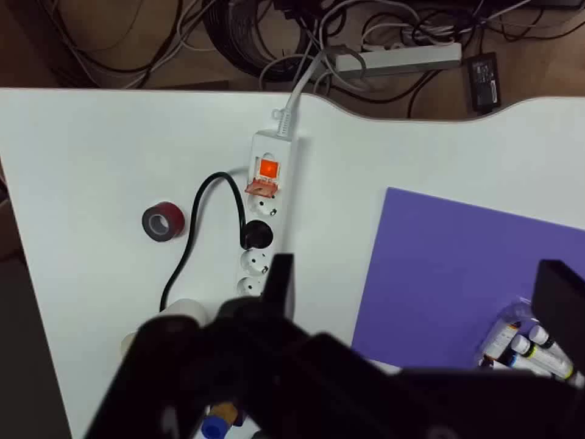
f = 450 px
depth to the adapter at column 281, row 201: 55.6 centimetres
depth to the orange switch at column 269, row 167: 54.7 centimetres
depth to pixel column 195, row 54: 131.0 centimetres
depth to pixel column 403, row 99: 119.4 centimetres
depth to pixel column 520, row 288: 54.2 centimetres
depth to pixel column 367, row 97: 121.5 centimetres
